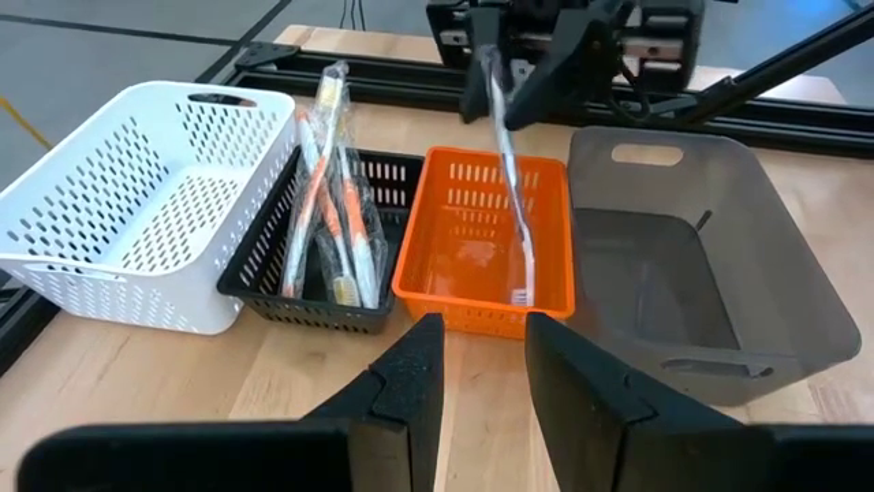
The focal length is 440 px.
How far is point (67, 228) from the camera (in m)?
0.319
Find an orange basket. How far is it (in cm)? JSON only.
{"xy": [459, 272], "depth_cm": 35.4}
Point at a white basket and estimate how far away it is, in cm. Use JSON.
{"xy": [131, 207], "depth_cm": 37.2}
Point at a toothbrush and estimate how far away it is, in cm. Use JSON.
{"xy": [344, 284], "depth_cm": 32.1}
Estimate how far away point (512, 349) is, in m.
0.311
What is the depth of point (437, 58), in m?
0.578
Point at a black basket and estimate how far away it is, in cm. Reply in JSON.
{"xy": [250, 279], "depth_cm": 30.1}
